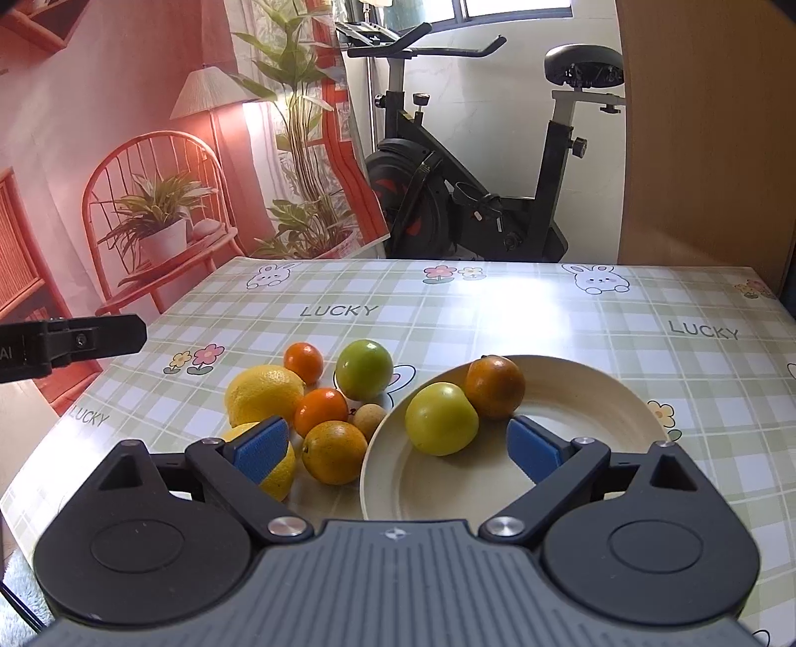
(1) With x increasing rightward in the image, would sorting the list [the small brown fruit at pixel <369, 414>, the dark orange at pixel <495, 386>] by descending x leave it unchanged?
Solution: no
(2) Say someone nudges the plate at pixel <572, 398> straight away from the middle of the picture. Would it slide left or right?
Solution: right
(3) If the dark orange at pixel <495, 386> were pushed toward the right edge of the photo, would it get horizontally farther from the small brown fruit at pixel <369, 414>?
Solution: yes
